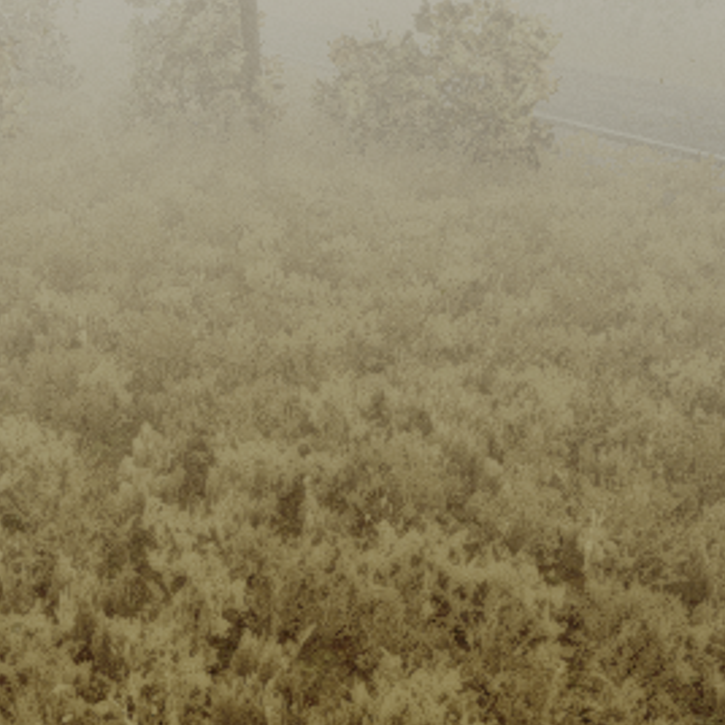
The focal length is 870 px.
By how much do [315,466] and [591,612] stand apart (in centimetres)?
188

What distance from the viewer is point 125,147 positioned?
12731mm

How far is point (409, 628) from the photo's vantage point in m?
5.27

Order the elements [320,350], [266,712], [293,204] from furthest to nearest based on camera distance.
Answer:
1. [293,204]
2. [320,350]
3. [266,712]

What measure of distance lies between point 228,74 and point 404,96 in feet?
10.2

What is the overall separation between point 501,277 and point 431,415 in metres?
3.06

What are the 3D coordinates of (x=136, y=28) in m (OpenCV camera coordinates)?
(-4.36, -6.45, 15.53)

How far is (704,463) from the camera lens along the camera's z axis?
6493 millimetres

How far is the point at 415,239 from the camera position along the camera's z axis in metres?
10.6

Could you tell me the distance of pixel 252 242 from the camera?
9.60 metres

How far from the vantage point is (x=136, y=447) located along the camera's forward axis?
6050mm

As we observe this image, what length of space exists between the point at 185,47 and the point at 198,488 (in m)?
9.45

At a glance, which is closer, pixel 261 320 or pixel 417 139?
pixel 261 320

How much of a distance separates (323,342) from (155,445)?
70.2 inches

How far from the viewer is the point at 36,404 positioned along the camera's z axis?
6.70m

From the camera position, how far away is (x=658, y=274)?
9990mm

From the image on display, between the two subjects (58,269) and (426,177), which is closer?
(58,269)

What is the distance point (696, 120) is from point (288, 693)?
17085mm

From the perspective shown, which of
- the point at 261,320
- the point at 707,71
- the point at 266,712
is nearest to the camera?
the point at 266,712

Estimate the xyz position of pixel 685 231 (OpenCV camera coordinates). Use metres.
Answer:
(3.79, -1.69, 11.41)

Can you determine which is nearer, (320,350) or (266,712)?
(266,712)

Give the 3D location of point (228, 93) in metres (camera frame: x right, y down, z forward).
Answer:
(-2.39, -4.74, 14.53)
